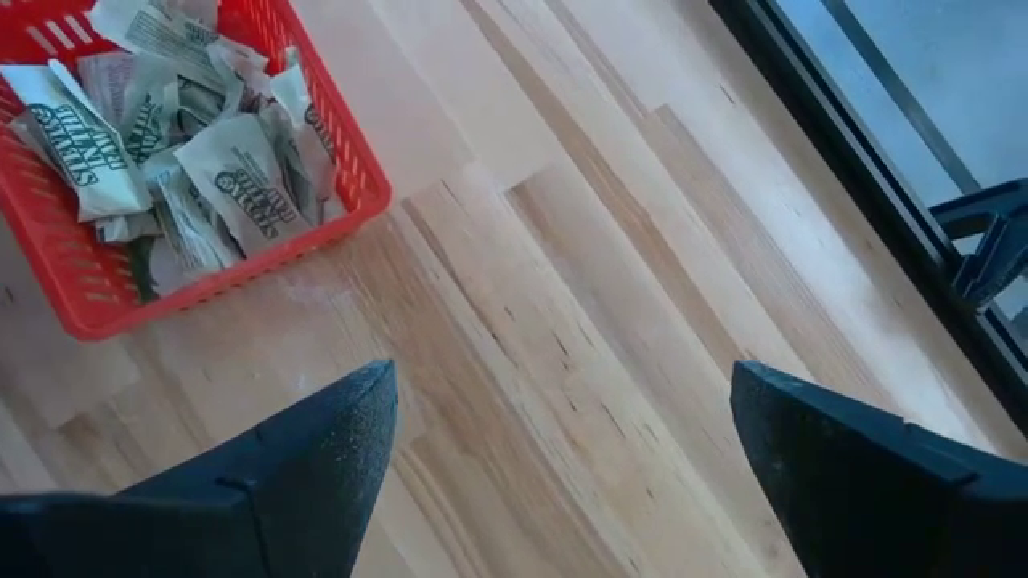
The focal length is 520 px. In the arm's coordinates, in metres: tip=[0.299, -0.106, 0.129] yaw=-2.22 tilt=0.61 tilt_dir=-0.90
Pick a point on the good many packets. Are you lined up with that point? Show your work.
Good many packets: at (241, 177)
Going straight down, the gripper lands at: (492, 396)
Error right in the image ≈ -0.107 m
Error up in the image ≈ 0.083 m
Image right, in the arm's axes = (cos(yaw), sin(yaw)) = (cos(-2.22), sin(-2.22)) = (-0.605, -0.797)
Image up, in the arm's axes = (-sin(yaw), cos(yaw)) = (0.797, -0.605)
Move = error right × image right + error up × image up = -0.107 × (-0.605, -0.797) + 0.083 × (0.797, -0.605) = (0.131, 0.035) m
New position = tip + move = (0.299, -0.106) + (0.131, 0.035) = (0.430, -0.071) m
Length of the move = √(0.131² + 0.035²) = 0.136 m
Lined up (within 0.02 m)? 0.136 ≥ 0.02, so no
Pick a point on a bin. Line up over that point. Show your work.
Bin: at (191, 161)
Going straight down, the gripper lands at: (492, 396)
Error right in the image ≈ -0.122 m
Error up in the image ≈ 0.085 m
Image right, in the arm's axes = (cos(yaw), sin(yaw)) = (cos(-2.22), sin(-2.22)) = (-0.605, -0.797)
Image up, in the arm's axes = (-sin(yaw), cos(yaw)) = (0.797, -0.605)
Move = error right × image right + error up × image up = -0.122 × (-0.605, -0.797) + 0.085 × (0.797, -0.605) = (0.142, 0.046) m
New position = tip + move = (0.299, -0.106) + (0.142, 0.046) = (0.441, -0.060) m
Length of the move = √(0.142² + 0.046²) = 0.149 m
Lined up before the move (within 0.02 m)? 0.149 ≥ 0.02, so no
